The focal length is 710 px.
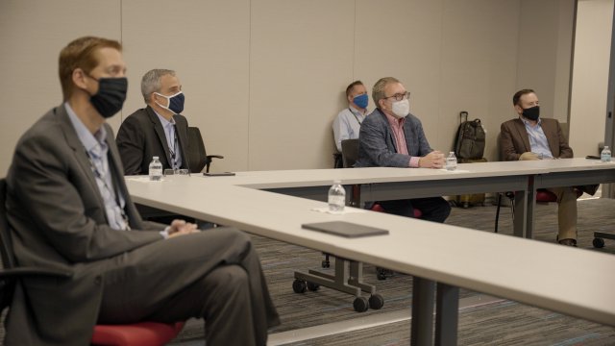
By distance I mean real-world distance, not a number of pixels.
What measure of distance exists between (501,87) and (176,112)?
5.70 meters

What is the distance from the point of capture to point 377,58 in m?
7.71

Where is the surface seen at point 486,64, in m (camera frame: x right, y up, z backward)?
(2.21, 1.33, -8.81)

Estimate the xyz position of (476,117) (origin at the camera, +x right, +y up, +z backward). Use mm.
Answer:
(2070, 678, -8773)

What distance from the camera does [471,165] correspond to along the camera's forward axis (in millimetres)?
5004

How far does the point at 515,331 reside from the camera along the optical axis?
144 inches

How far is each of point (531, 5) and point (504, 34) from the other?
18.9 inches

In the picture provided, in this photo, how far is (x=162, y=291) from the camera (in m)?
2.04

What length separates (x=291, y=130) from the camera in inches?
281

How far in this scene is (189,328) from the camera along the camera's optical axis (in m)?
3.60

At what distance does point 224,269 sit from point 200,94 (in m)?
4.56

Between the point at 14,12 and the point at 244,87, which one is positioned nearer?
the point at 14,12

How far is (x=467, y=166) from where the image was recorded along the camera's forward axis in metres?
4.89

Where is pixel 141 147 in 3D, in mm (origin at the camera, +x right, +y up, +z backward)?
(-948, 146, -4086)

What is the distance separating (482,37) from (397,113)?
169 inches

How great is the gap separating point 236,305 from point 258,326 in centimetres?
13

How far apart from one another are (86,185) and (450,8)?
22.7 ft

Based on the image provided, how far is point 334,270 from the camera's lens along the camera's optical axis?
4.57m

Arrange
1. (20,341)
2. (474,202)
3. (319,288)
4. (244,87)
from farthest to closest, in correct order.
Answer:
1. (474,202)
2. (244,87)
3. (319,288)
4. (20,341)

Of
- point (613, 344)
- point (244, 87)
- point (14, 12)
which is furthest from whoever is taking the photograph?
point (244, 87)

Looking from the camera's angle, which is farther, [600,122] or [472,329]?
[600,122]

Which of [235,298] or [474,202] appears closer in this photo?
[235,298]

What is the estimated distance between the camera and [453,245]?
207cm
